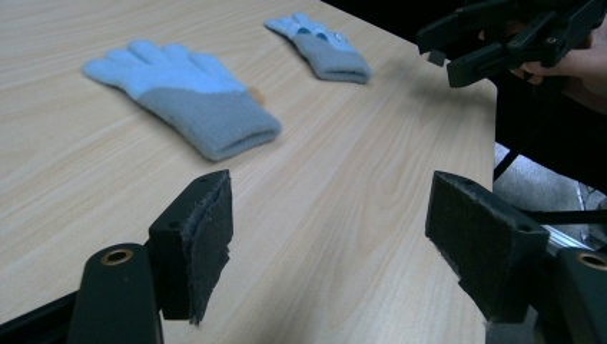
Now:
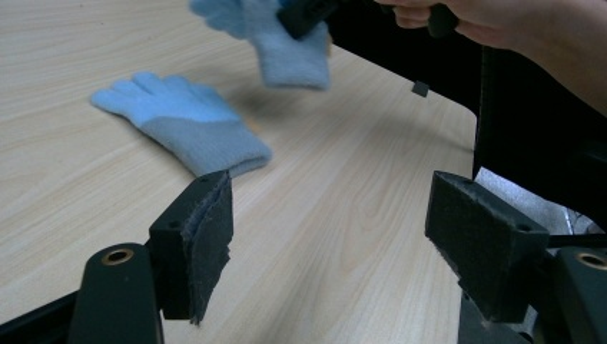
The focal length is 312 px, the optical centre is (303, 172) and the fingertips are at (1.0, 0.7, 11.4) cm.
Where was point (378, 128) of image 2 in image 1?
[394, 98]
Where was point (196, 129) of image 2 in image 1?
[199, 101]
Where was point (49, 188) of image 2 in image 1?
[40, 166]
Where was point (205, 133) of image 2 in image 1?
[208, 106]
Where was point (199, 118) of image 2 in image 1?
[201, 89]
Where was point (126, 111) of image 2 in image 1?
[122, 82]
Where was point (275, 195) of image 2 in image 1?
[286, 171]
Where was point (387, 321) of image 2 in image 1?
[410, 306]
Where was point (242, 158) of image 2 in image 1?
[249, 132]
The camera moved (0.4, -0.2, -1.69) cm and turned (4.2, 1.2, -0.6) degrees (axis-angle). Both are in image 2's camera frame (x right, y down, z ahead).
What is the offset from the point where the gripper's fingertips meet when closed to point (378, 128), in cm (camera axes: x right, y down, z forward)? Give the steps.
Same point in image 1: (394, 98)
Lens distortion: small
Corrected for the turn = (394, 98) rotated by (-4.2, -1.2, 0.6) degrees = (386, 123)
Disparity in x = 386 - 378 = 8 px, too small to triangulate
Depth by eye: about 31.9 cm
Right of the camera = (x - centre x) * depth / focal length = (378 - 303) * 31.9 / 312 = 7.7 cm
Down from the camera = (y - centre y) * depth / focal length = (128 - 172) * 31.9 / 312 = -4.5 cm
Offset = (right, down, depth) - fingertips = (7.7, -4.5, 31.9) - (1.0, 0.7, 11.4) = (6.7, -5.2, 20.5) cm
Would the fingertips close on that exact spot? no
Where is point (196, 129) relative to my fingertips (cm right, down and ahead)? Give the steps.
Same point in image 1: (199, 101)
Lens distortion: small
Corrected for the turn = (199, 101) rotated by (-4.2, -1.2, 0.6) degrees = (194, 123)
Disparity in y = 123 - 129 = -6 px, too small to triangulate
Depth by eye: about 21.1 cm
Right of the camera = (x - centre x) * depth / focal length = (196 - 303) * 21.1 / 312 = -7.2 cm
Down from the camera = (y - centre y) * depth / focal length = (129 - 172) * 21.1 / 312 = -2.9 cm
Offset = (right, down, depth) - fingertips = (-7.2, -2.9, 21.1) - (1.0, 0.7, 11.4) = (-8.2, -3.6, 9.7) cm
Would the fingertips close on that exact spot? no
